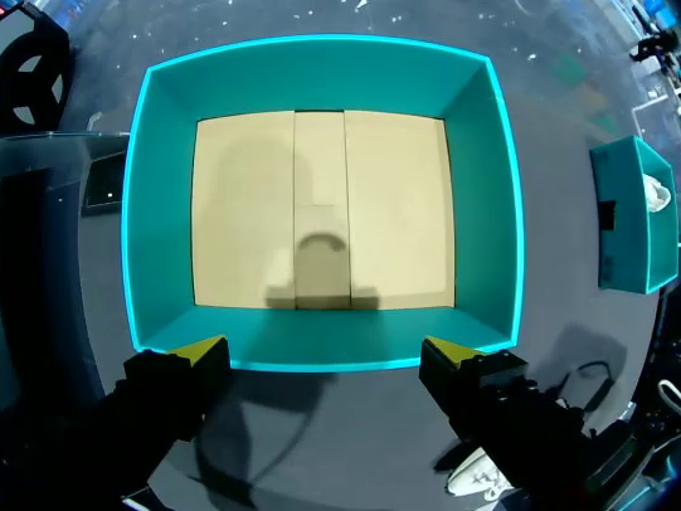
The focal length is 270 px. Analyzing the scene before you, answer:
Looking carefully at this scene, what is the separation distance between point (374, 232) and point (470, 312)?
15.9 centimetres

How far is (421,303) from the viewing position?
0.34 m

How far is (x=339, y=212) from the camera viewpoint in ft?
1.08

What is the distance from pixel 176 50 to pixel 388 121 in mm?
409

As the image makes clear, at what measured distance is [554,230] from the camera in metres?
0.35

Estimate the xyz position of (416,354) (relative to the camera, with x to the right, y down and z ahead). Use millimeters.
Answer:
(64, 84, 209)

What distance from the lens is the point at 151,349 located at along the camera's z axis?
0.19 meters

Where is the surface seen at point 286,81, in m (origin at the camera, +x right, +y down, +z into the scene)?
(-0.061, -0.197, 0.251)

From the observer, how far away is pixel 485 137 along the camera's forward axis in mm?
237

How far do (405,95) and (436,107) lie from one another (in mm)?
52

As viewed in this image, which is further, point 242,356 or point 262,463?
point 262,463

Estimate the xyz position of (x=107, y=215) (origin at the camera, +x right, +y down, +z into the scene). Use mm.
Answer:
(-391, -62, 317)

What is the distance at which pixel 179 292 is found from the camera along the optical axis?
0.946 ft

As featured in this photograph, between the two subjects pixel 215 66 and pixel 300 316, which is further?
pixel 300 316

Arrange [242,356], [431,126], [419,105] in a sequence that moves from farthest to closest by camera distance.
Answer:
[431,126], [419,105], [242,356]

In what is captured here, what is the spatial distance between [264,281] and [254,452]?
31.2 centimetres

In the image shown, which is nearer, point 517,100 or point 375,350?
point 375,350

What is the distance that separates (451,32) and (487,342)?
509 millimetres

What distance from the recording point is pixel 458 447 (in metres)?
0.37

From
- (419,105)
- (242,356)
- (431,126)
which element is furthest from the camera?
(431,126)

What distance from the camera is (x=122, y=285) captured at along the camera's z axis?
1.064 feet

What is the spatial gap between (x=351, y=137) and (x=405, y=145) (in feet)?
0.24

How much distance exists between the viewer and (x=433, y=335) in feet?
0.80
